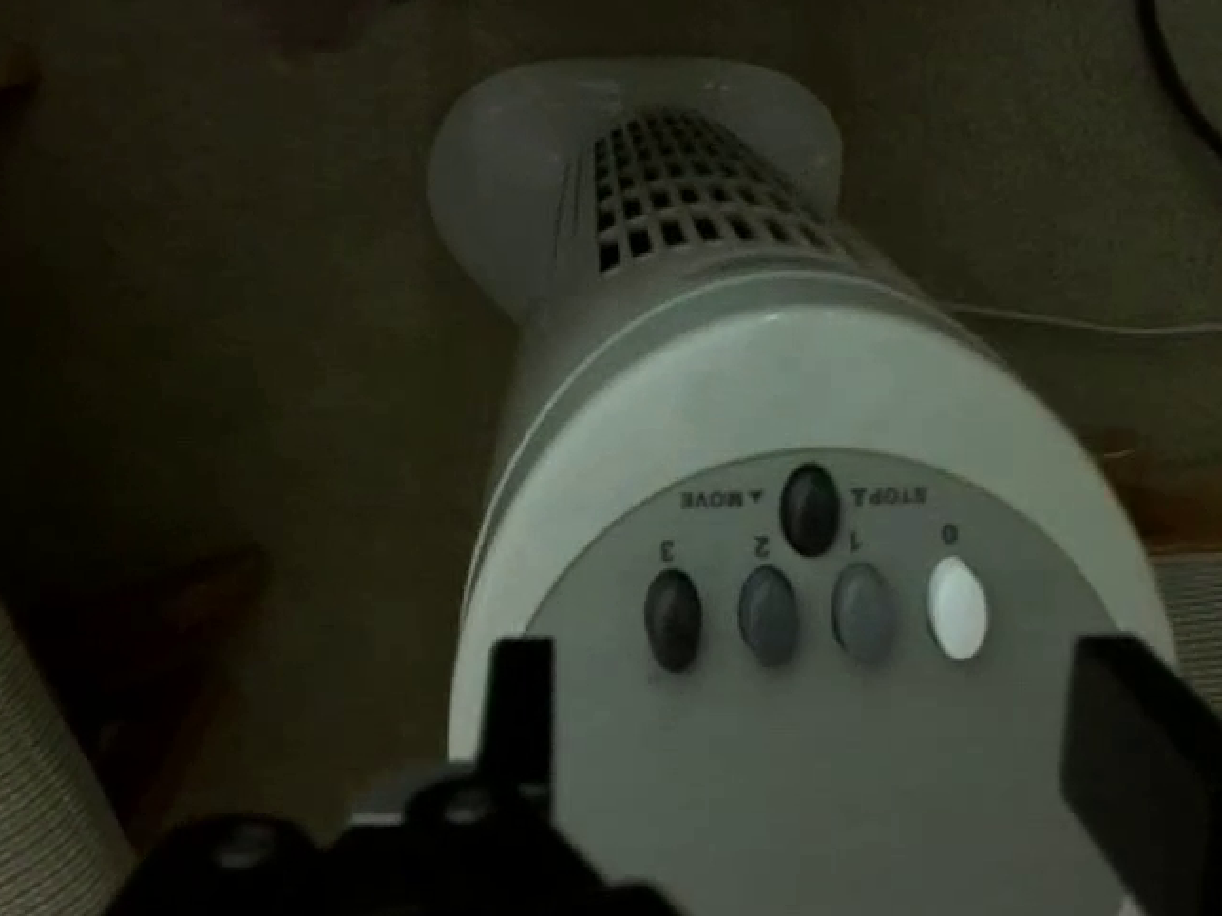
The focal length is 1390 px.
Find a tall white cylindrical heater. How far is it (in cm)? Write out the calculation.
Pixel: (814, 546)
Endpoints: (474, 554), (1134, 532)
Size in the image = √((1134 - 474)² + (554 - 532)²) = 660 px
Actual size ≈ 12.4 cm
Depth = focal length × actual size / size in the image = 1390 × 12.4 / 660 = 26.1 cm
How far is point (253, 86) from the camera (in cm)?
91.5
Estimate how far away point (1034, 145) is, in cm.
92.1
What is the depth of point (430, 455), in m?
1.008
